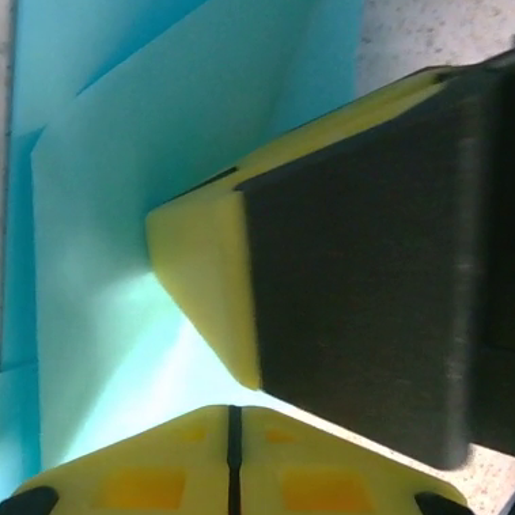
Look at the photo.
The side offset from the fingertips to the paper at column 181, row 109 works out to 0.5in left.
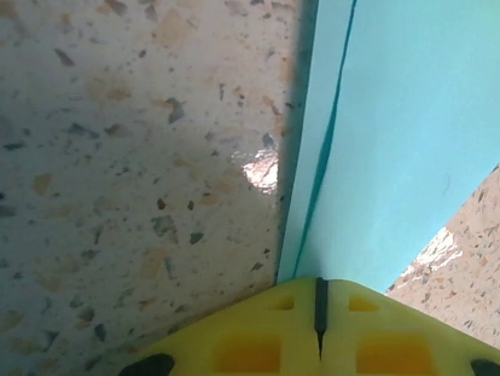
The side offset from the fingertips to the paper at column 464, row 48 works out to 1.2in right.
